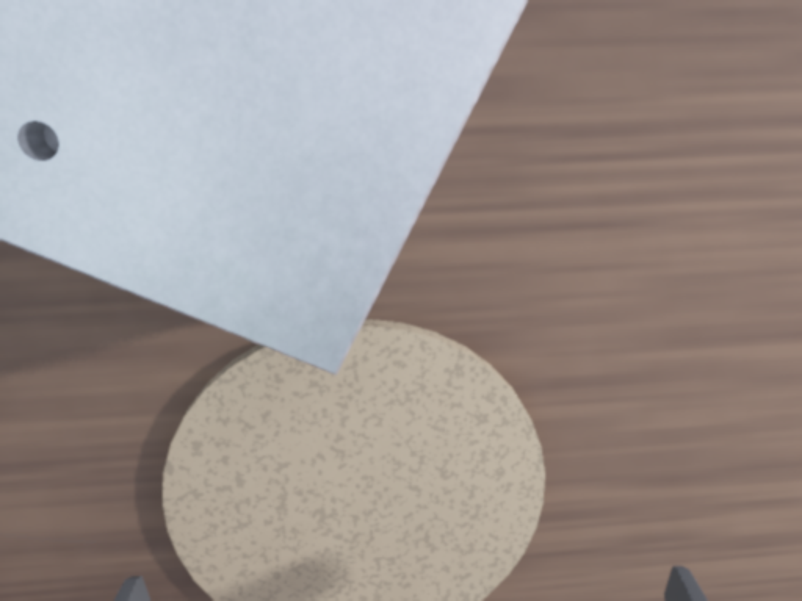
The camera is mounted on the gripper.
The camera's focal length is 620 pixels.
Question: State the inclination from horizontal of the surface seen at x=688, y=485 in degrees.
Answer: 0°

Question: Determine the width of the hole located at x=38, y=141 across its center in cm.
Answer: 0.5 cm

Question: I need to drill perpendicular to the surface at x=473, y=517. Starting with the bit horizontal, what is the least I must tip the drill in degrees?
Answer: 90°

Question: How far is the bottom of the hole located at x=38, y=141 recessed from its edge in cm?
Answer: 0.7 cm

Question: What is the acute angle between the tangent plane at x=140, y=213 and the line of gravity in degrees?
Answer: 90°

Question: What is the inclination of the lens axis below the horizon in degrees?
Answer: 70°

